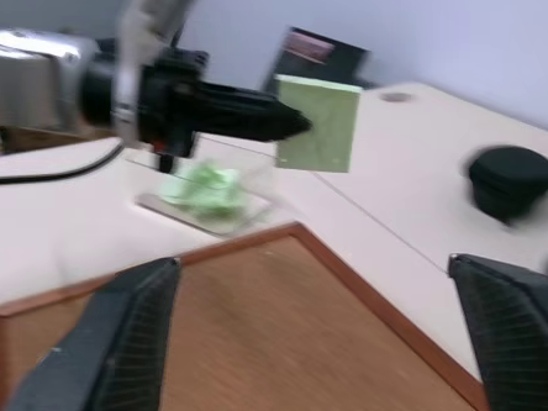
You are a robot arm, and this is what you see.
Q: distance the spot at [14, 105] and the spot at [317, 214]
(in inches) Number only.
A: 13.9
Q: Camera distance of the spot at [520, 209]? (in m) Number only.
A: 0.521
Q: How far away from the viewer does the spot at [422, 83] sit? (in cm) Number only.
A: 95.6
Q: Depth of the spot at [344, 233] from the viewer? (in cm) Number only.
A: 53.2
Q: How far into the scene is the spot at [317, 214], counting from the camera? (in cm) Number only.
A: 57.0
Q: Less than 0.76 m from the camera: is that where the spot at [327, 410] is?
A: yes
